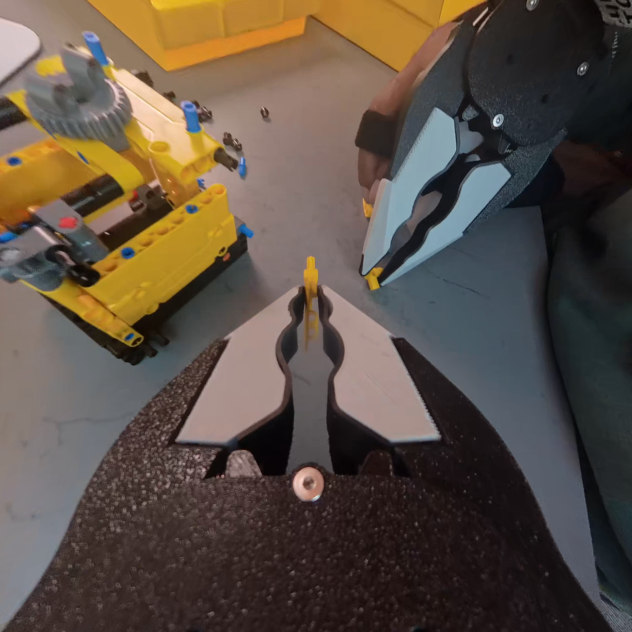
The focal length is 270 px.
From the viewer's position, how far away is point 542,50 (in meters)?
0.130

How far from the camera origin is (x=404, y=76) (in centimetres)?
16.4

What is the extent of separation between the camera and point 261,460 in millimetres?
71

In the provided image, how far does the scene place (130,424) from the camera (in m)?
0.068

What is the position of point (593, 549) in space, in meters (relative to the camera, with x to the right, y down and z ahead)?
(0.169, 0.143, 0.162)

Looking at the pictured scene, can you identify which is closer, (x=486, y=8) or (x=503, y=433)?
(x=486, y=8)

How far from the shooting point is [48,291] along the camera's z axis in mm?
86

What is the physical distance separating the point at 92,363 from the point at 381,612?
17.7 centimetres

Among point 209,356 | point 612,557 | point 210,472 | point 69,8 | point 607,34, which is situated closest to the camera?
point 210,472

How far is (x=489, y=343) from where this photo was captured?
0.206 meters

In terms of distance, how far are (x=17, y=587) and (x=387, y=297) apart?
242mm

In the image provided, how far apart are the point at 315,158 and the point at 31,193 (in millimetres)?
205

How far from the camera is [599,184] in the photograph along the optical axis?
0.284 meters

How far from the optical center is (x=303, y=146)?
9.97 inches

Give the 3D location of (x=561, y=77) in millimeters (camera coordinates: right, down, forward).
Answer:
(125, -122, 135)

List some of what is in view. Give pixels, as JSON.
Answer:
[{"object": "thin yellow beam", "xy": [309, 312]}, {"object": "model", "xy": [113, 205]}]

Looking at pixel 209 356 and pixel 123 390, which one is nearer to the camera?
pixel 209 356

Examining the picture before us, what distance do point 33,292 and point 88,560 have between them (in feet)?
0.597
